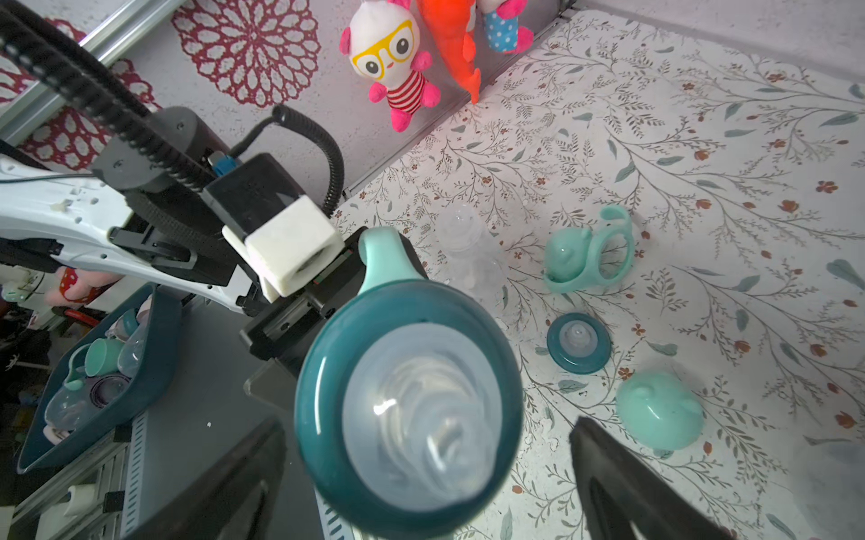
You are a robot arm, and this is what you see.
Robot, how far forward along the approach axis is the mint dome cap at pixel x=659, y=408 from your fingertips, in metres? 0.129 metres along the approach axis.
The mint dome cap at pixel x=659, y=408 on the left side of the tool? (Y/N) N.
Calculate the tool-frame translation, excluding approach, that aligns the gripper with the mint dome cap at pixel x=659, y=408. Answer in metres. Move 0.207 metres right and 0.143 metres down.
